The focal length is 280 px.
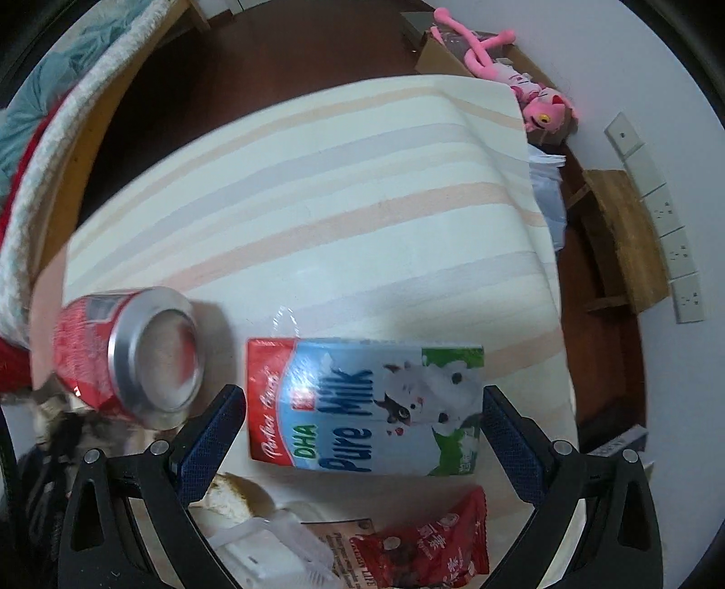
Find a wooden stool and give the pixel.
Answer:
[621, 235]

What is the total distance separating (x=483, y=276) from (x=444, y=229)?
0.029 m

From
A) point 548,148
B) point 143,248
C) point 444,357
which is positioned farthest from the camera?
point 548,148

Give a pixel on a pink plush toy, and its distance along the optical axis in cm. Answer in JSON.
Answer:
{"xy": [547, 113], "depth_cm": 34.9}

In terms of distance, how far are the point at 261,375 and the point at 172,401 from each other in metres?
0.051

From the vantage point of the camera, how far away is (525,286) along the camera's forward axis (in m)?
0.120

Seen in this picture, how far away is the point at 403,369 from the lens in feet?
0.295

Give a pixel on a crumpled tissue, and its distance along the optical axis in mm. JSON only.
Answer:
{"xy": [235, 494], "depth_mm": 119}

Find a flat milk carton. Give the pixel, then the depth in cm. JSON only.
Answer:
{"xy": [363, 407], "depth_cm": 8.9}

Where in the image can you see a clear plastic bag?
(267,552)

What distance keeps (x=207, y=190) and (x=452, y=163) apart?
148mm

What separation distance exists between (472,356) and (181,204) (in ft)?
0.617

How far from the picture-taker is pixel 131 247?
0.152 meters

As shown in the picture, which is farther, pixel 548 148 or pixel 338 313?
pixel 548 148

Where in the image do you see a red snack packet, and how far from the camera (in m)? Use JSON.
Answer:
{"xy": [430, 543], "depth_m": 0.090}

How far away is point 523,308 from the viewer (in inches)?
4.65

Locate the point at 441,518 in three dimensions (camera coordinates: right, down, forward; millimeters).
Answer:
(39, 101, 102)

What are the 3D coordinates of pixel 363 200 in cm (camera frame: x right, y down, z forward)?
(0.2, -5.4, 13.4)

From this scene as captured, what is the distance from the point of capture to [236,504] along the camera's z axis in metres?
0.118

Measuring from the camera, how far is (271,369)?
0.096 m

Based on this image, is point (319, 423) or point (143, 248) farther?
point (143, 248)

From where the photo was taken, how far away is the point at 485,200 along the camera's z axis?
12.7 centimetres

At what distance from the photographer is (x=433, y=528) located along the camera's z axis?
0.097 m
